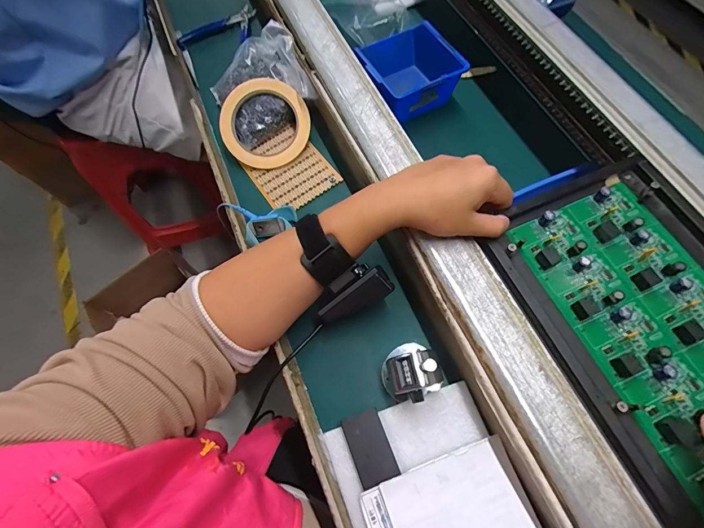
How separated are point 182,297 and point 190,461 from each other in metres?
0.12

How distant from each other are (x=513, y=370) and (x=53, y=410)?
0.30 metres

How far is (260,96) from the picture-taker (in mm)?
445

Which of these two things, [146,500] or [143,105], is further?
[143,105]

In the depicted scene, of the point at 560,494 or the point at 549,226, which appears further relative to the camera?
the point at 549,226

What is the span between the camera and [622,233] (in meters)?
0.33

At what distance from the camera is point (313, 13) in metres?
0.46

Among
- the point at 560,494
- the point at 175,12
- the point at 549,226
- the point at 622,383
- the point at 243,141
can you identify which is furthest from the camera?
the point at 175,12

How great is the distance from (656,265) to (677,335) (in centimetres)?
6.3

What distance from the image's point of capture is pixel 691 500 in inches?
9.82

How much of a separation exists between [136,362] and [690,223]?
18.75 inches

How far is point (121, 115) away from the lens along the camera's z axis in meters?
0.71

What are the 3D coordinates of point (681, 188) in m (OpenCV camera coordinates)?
(0.313, -0.071, 0.343)

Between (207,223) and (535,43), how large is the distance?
3.194 feet

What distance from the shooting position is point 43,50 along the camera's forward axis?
0.61 m

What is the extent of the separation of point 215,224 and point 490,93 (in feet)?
2.78

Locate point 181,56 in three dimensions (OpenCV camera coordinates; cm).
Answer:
(-24.8, -30.3, 52.7)

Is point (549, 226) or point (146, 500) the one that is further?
point (549, 226)

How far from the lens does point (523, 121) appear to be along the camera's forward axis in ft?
2.27

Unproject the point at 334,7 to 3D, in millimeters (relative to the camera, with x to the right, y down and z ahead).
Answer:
(-27, -401, 565)

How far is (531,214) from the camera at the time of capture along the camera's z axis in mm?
343

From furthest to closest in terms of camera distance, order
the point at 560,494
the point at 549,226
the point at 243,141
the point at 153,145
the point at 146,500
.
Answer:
1. the point at 153,145
2. the point at 243,141
3. the point at 549,226
4. the point at 560,494
5. the point at 146,500

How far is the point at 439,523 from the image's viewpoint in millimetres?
279
